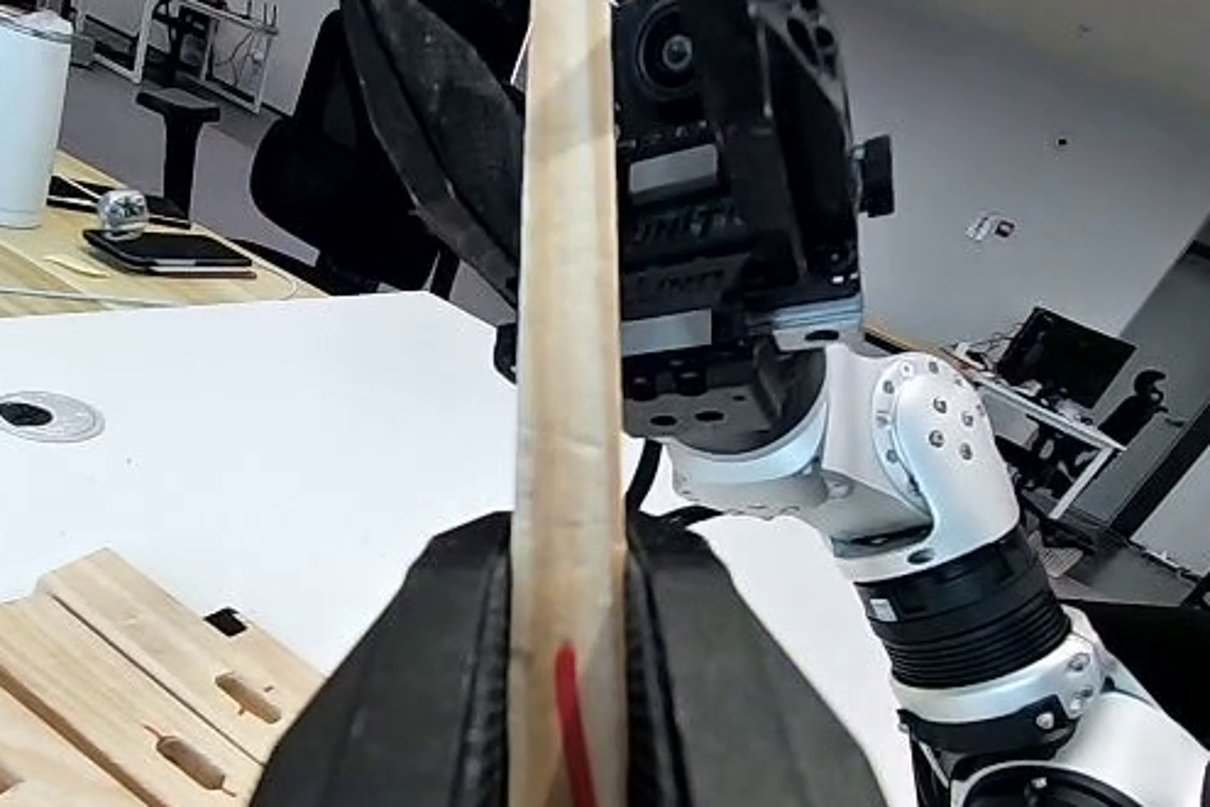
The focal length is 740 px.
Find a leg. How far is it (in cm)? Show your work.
Location: (568, 275)
Opposite edges: (519, 423), (619, 423)
Size in the image = 619 - 519 = 100 px
Real size ~ 1.1 cm
Depth = focal length * real size / size in the image = 740 * 1.1 / 100 = 8.1 cm
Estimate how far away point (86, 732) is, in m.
0.263
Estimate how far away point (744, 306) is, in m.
0.177
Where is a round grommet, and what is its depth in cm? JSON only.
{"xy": [47, 419], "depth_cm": 44.0}
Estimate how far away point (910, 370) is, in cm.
25.2
